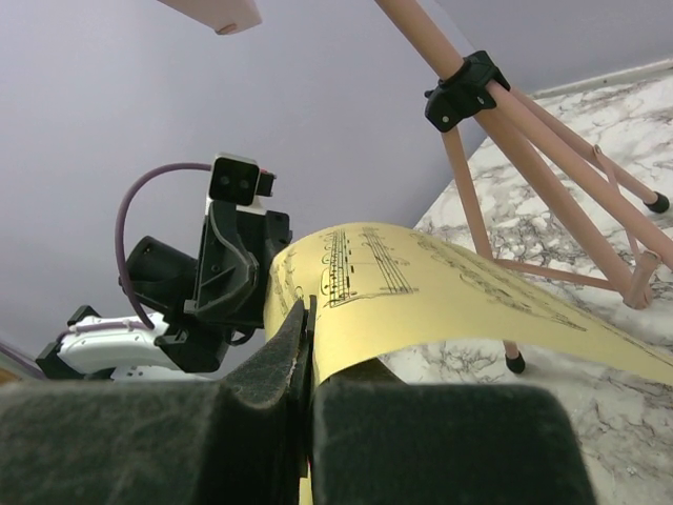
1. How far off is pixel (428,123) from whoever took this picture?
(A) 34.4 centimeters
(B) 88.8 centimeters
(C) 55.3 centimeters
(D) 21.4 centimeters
B
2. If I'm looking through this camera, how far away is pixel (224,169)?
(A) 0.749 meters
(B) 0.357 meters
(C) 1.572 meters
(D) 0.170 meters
B
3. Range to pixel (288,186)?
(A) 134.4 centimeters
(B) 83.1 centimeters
B
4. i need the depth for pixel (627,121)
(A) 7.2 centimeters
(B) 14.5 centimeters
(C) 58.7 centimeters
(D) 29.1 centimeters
C
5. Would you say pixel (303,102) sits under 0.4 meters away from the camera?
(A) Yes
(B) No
B
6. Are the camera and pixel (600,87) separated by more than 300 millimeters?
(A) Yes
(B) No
A
